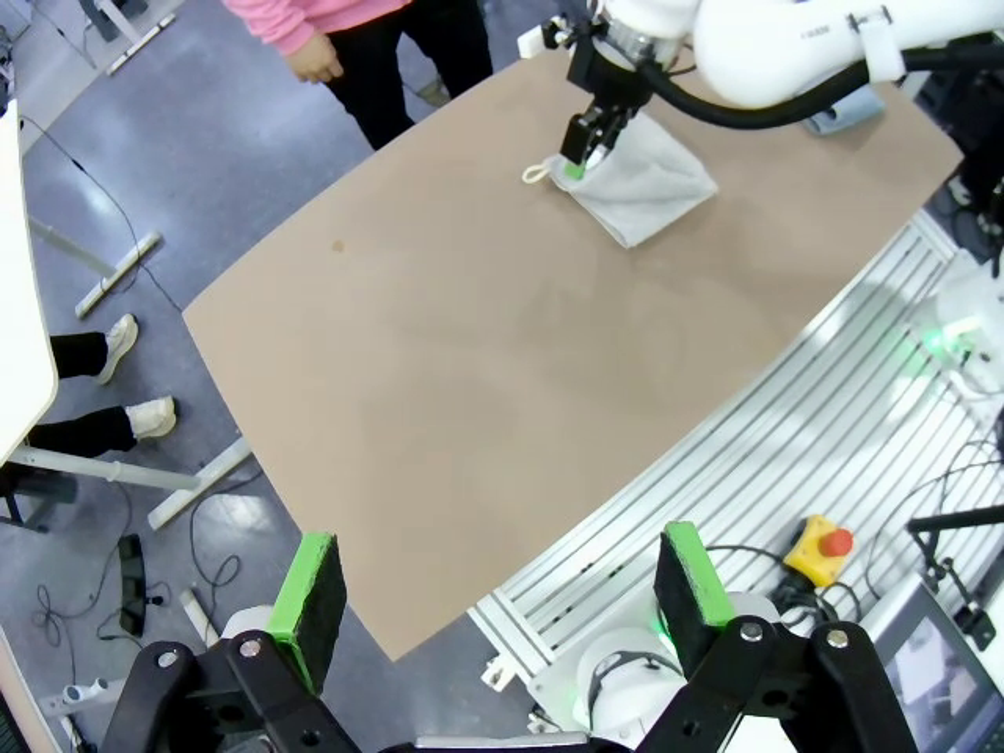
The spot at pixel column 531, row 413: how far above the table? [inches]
0.0
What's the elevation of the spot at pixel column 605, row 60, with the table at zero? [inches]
10.2
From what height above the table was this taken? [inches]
26.3
